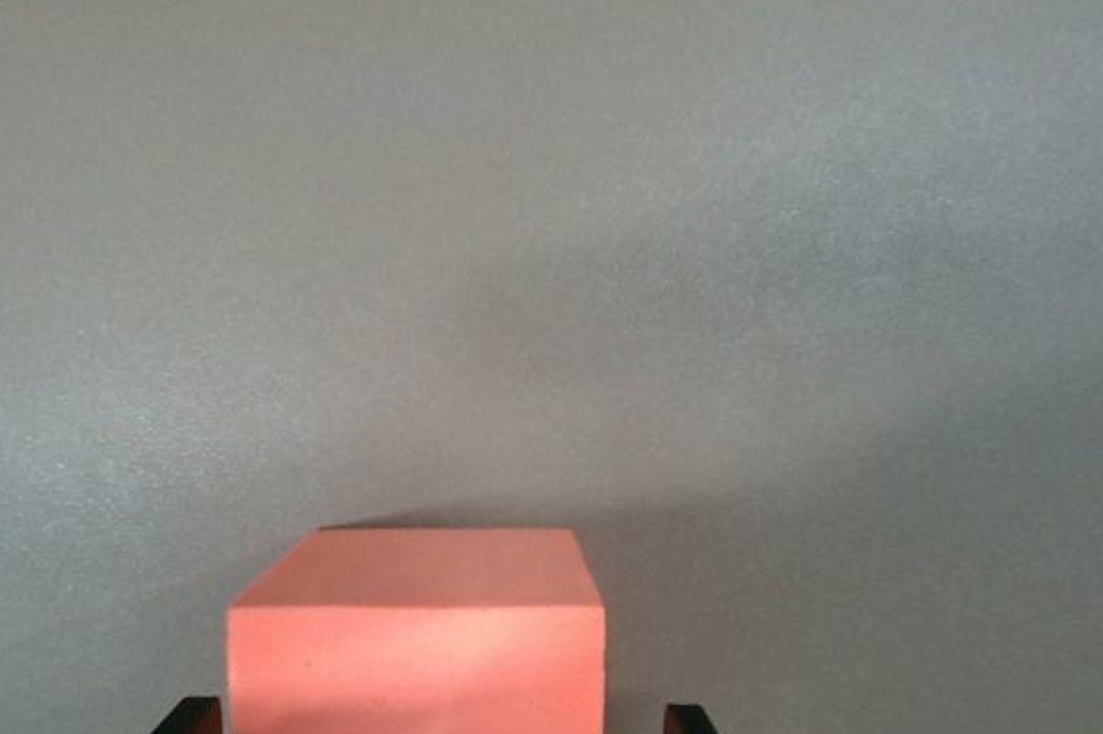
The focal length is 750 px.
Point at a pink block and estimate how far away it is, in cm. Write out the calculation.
Position in the image: (418, 671)
Endpoints: (232, 721), (601, 721)
Apparent size = 601 - 232 = 369 px
Real size ~ 6.1 cm
Distance = focal length * real size / apparent size = 750 * 6.1 / 369 = 12.4 cm
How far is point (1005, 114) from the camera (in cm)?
16.5
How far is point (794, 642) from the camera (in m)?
0.179
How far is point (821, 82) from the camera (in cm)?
16.5
